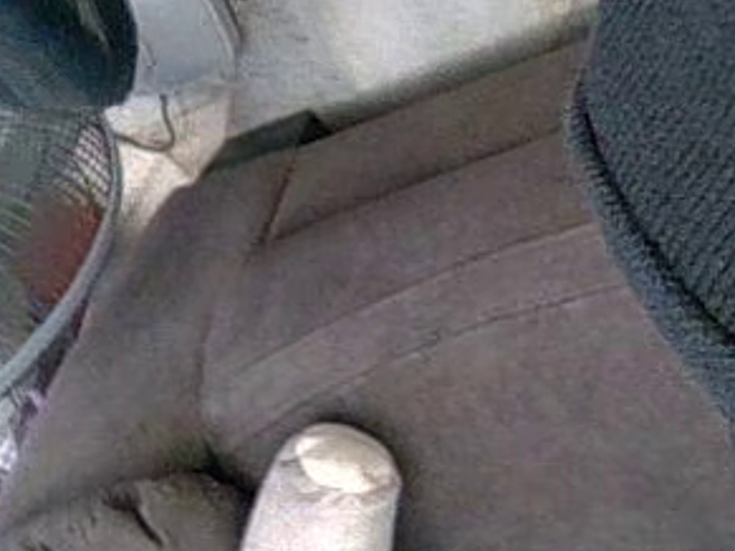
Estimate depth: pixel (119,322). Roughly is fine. Around 76 centimeters.
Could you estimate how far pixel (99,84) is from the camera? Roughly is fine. Around 9 centimeters.
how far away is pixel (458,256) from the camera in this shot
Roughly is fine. Around 56 centimeters.
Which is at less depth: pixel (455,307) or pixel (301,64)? Pixel (455,307).
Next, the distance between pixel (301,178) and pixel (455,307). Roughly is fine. Around 25 centimeters.
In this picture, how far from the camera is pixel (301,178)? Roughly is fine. Around 76 centimeters.
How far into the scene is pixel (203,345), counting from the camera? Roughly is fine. Around 68 centimeters.
